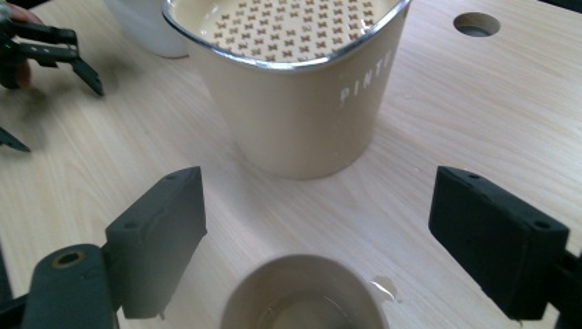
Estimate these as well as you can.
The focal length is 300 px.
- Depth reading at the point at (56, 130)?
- about 32.5 cm
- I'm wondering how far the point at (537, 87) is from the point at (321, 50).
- about 23.8 cm
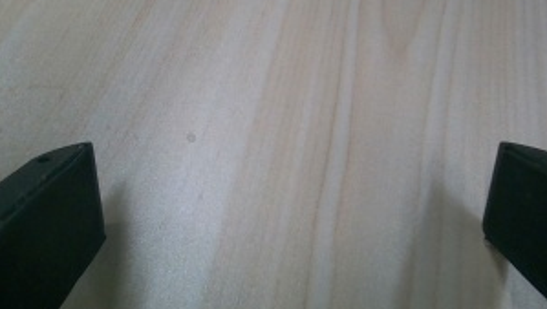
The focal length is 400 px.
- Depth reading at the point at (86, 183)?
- about 7.4 cm
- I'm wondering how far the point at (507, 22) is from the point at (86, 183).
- about 13.4 cm
